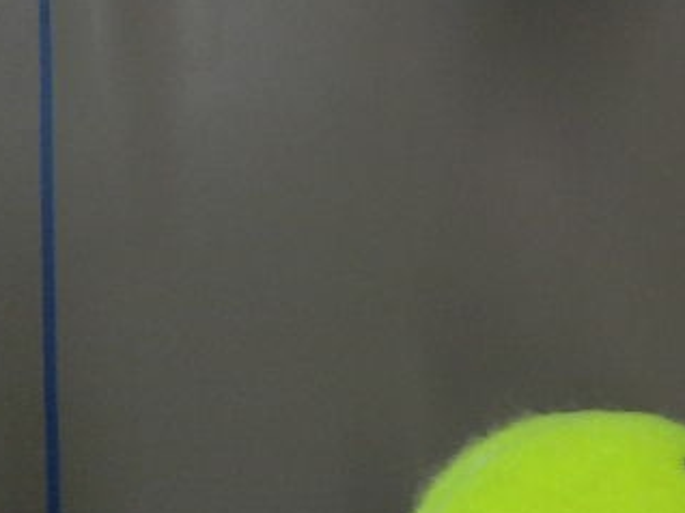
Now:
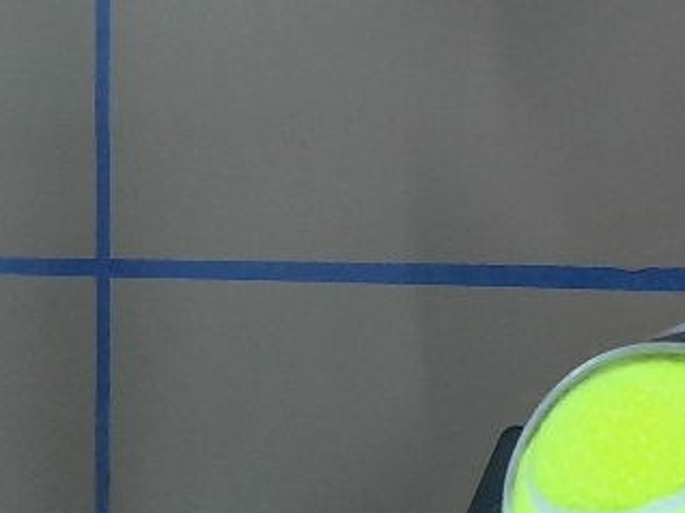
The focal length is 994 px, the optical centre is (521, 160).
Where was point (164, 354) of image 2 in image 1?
out of view
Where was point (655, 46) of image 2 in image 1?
[569, 361]
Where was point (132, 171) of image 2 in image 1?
[80, 449]
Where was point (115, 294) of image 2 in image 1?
out of view
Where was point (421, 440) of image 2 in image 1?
out of view
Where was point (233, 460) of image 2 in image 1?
out of view
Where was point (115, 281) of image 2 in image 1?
out of view
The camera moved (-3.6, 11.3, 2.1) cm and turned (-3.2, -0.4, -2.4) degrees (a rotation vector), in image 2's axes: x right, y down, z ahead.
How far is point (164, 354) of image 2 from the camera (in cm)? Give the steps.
Same point in image 1: out of view, so can't triangulate
Depth ≈ 52.8 cm
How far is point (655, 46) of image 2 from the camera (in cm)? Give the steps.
Same point in image 1: (569, 361)
Lens distortion: small
Without the rotation = (569, 361) rotated by (3.2, 0.4, 2.4) degrees = (568, 306)
Disparity in y = 306 − 46 = 260 px
Pixels from centre = 306 − 160 = 146 px
Depth = (focal length × move down − pixels from centre × move ahead) / disparity = (994 × 11.3 − 146 × 2.1) / 260 = (11232.2 − 306.6) / 260 = 10925.6 / 260 = 42.0 cm
